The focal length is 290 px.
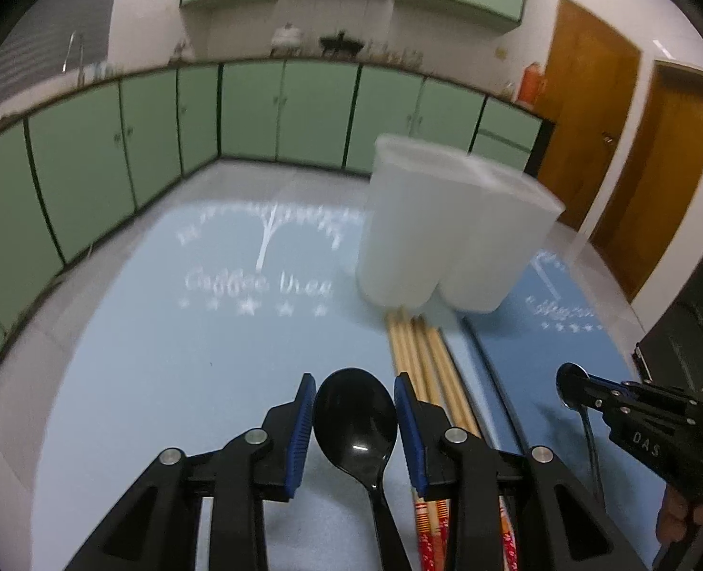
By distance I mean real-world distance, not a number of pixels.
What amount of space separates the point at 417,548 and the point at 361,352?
139mm

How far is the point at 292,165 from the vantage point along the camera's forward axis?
1.869 metres

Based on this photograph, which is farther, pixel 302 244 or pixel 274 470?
pixel 302 244

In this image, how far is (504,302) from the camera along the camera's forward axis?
275 millimetres

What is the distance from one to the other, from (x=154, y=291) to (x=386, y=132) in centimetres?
170.0

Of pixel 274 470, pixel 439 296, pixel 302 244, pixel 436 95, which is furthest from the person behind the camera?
pixel 436 95

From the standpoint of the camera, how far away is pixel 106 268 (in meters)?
0.919

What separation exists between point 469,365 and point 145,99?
166.9cm

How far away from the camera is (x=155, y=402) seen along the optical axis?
147 millimetres

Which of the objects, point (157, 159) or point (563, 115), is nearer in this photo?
point (157, 159)

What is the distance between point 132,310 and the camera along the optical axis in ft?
0.643

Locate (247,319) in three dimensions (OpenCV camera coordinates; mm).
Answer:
(-79, 25, 211)

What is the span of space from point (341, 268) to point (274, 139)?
5.995 ft

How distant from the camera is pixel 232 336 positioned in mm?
197

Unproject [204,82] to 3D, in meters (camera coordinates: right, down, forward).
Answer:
(-0.928, -1.309, 1.350)

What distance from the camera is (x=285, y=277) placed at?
0.250 m

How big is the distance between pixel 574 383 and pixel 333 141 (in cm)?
183.9

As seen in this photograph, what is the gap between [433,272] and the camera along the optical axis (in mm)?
223

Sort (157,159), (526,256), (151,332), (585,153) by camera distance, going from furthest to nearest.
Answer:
(585,153)
(157,159)
(526,256)
(151,332)

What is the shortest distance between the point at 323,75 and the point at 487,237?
5.709ft

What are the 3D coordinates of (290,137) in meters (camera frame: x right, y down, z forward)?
(-0.396, -0.975, 1.713)

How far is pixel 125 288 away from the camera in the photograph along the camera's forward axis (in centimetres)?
21.1

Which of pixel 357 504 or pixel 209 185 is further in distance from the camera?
pixel 209 185
